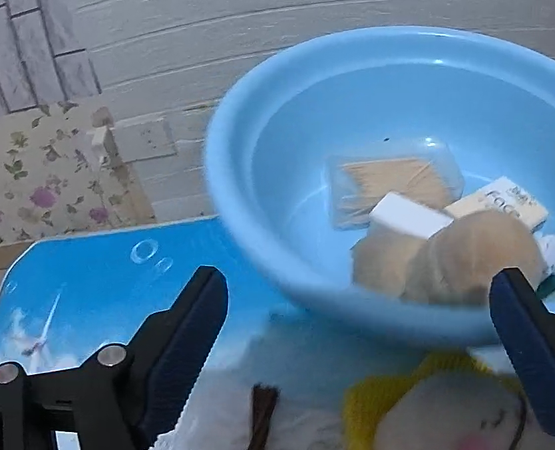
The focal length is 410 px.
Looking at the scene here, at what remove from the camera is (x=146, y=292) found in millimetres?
262

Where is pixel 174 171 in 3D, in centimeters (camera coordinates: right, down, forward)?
(-21.6, -10.5, 82.5)

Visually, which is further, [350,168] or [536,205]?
[350,168]

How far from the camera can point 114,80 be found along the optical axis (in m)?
0.649

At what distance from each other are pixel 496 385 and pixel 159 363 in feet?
0.429

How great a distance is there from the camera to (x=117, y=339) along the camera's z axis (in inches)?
9.46

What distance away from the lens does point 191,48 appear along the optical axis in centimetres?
62.6

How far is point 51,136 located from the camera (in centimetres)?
71.9

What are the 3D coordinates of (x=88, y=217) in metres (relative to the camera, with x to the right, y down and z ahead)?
(-0.449, -0.004, 0.897)

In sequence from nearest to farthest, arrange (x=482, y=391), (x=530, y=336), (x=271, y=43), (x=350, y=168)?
(x=530, y=336) → (x=482, y=391) → (x=350, y=168) → (x=271, y=43)

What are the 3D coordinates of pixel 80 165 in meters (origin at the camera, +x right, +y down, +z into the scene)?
(-0.419, -0.107, 0.783)

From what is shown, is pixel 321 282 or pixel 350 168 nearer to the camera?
pixel 321 282

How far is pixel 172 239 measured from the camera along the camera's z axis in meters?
0.289

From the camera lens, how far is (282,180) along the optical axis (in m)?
0.253

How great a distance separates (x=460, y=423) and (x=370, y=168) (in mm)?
199

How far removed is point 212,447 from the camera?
0.167 metres

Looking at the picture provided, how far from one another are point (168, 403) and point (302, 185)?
20.7 centimetres

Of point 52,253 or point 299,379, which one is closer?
point 299,379

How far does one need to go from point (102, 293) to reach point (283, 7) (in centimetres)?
52.4

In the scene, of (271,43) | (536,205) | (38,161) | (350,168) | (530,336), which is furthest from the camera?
(38,161)

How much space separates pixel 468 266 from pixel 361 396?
7.3 cm

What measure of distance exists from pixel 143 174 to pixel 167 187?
0.061 m

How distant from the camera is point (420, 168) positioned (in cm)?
28.1
